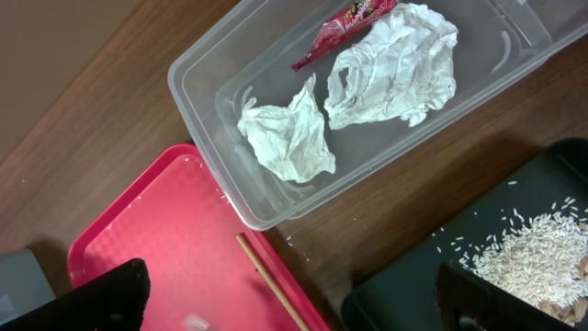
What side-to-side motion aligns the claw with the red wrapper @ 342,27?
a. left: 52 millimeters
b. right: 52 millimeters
b
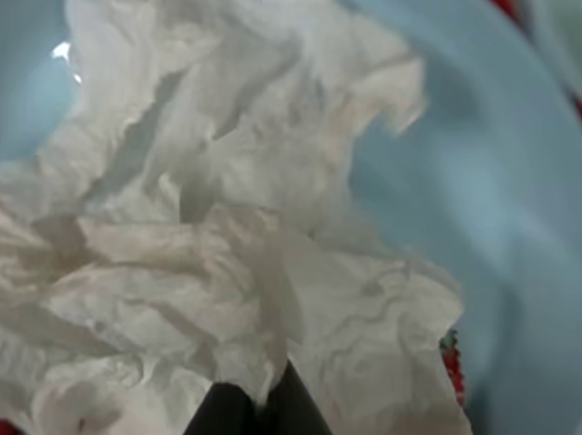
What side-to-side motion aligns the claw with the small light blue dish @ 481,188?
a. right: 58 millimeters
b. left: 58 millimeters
a
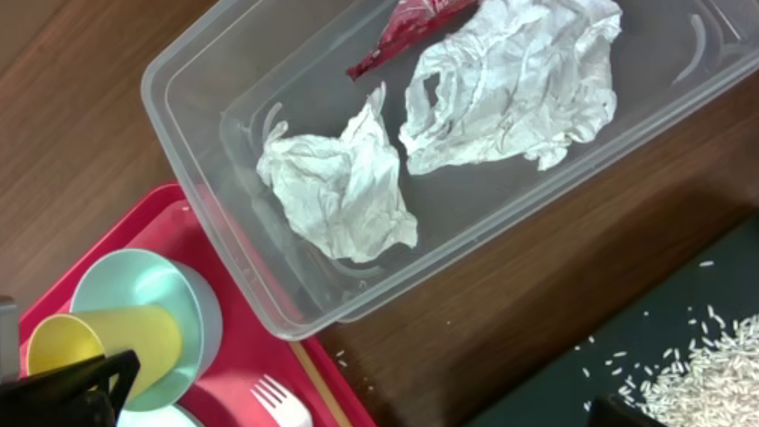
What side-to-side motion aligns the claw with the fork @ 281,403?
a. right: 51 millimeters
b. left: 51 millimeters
b
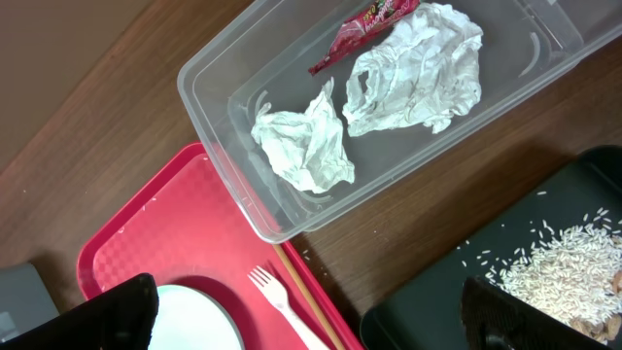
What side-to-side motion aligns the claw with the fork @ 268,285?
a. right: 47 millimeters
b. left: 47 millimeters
b
